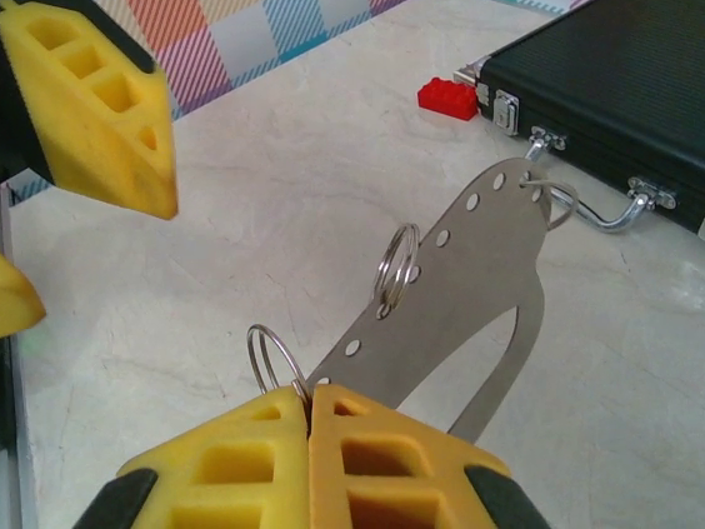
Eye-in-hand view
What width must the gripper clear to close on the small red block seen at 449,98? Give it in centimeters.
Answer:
3.5
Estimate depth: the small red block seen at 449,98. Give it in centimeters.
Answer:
51.3
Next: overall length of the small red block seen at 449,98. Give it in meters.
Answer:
0.064
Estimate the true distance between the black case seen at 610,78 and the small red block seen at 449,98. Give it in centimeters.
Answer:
15.3
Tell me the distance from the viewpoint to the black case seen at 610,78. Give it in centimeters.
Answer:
39.4
